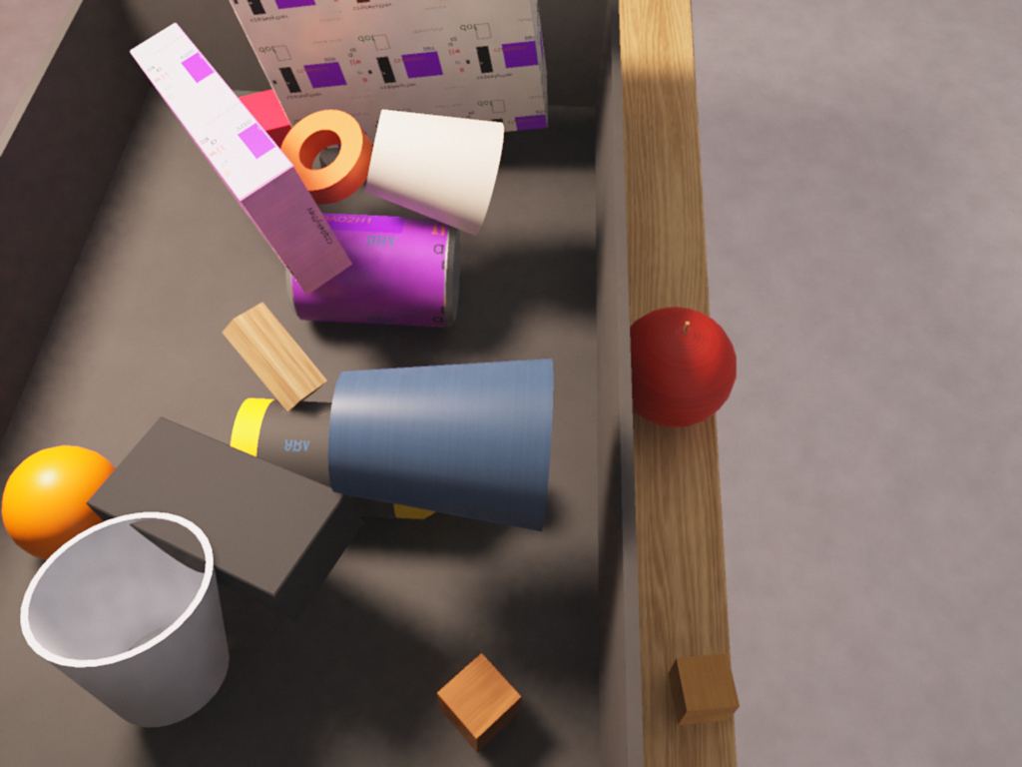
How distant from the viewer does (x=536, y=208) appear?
0.726 meters

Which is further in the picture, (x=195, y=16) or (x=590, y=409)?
(x=195, y=16)

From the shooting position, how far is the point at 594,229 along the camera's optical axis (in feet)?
2.342

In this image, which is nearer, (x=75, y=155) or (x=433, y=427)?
(x=433, y=427)

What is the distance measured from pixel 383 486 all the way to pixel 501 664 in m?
0.150

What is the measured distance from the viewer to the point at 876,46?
6.692ft

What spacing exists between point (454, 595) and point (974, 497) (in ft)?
3.738

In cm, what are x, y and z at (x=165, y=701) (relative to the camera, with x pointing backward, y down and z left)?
(-44.9, 15.5, 16.9)

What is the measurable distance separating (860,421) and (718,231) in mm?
452

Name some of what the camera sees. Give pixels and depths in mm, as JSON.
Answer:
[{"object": "cup", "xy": [124, 611], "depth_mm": 492}, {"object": "box", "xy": [237, 512], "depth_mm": 465}]

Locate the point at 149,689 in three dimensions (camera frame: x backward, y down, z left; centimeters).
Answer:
(-43.5, 14.5, 17.1)

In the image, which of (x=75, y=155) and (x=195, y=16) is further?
(x=195, y=16)

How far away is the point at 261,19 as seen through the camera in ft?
1.996

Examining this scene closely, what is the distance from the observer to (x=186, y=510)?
1.546 ft

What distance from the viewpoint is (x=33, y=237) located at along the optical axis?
622 millimetres

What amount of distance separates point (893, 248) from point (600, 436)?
131.8 cm

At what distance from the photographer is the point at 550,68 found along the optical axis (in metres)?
0.765

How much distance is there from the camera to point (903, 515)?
1.387m
